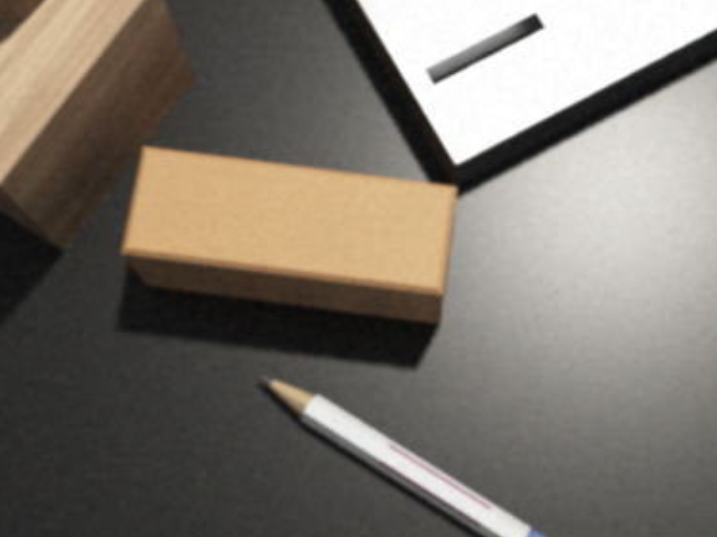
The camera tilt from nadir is 15 degrees.
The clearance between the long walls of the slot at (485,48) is 0.6 cm.
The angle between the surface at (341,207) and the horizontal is 0 degrees.
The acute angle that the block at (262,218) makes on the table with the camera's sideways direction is 8 degrees.
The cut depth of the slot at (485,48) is 1.1 cm.
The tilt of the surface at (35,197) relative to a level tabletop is 90 degrees.
